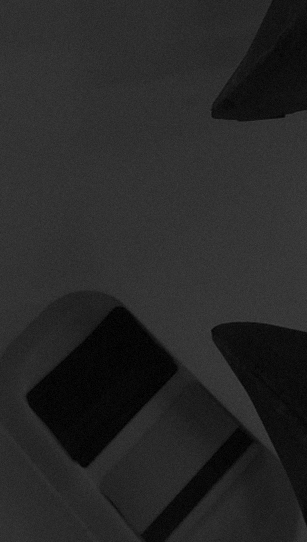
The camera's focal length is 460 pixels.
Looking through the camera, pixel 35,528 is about 30.5 centimetres away.
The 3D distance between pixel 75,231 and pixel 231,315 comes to 12.5 centimetres.
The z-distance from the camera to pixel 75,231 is 33.2 centimetres.
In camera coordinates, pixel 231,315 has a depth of 31.0 centimetres.
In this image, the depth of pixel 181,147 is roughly 33.3 centimetres.
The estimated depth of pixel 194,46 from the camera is 34.5 centimetres.
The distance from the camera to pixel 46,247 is 33.3 centimetres.
